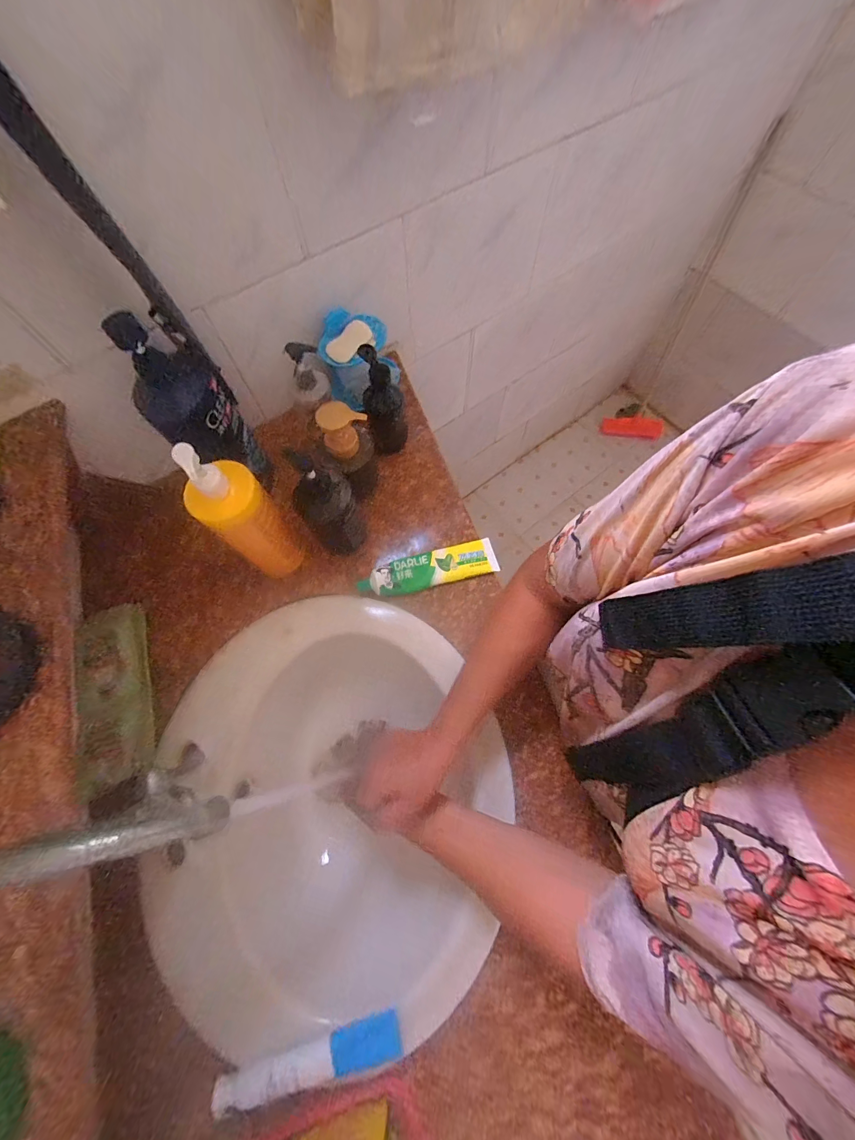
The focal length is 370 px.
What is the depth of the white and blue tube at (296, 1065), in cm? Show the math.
Opposite edges: (212, 1097), (401, 1034)
Physical size ≈ 19.6 cm
Size in the image = √((401 - 212)² + (1097 - 1034)²) = 199 px
Distance = focal length · physical size / size in the image = 370 · 19.6 / 199 = 36.4 cm
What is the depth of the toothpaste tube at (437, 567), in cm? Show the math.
Opposite edges: (358, 588), (494, 553)
Physical size ≈ 20.9 cm
Size in the image = √((494 - 358)² + (588 - 553)²) = 140 px
Distance = focal length · physical size / size in the image = 370 · 20.9 / 140 = 55.2 cm
